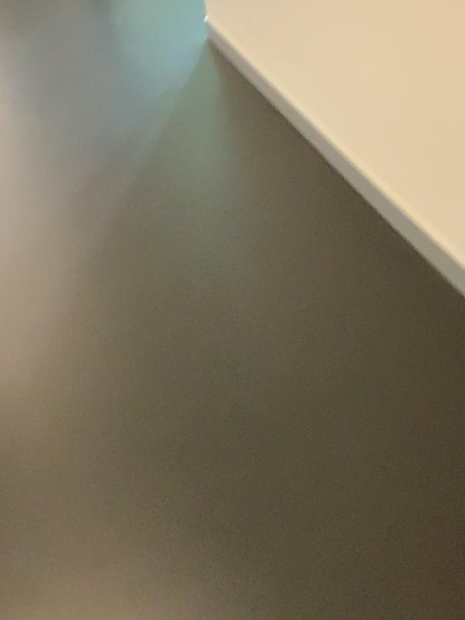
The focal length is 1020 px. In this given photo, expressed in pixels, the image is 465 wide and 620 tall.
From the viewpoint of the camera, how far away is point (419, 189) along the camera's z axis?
2.45 metres

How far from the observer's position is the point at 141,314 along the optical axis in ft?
8.46

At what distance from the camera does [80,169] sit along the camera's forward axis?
11.0 feet

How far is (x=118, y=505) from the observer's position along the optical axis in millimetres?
2035

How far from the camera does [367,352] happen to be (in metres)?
2.30

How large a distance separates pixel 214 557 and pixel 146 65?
8.70 ft

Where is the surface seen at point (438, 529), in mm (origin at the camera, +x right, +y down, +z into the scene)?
(368, 392, 1843)

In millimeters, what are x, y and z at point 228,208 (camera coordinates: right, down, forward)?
(-14, -294, 2958)

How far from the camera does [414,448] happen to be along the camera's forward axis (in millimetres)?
2025

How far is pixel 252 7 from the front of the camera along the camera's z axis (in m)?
3.39

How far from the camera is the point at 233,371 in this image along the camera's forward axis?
7.64 feet

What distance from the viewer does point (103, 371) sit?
2.41 m

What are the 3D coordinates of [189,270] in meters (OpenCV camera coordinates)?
(-0.11, -0.10, 2.71)
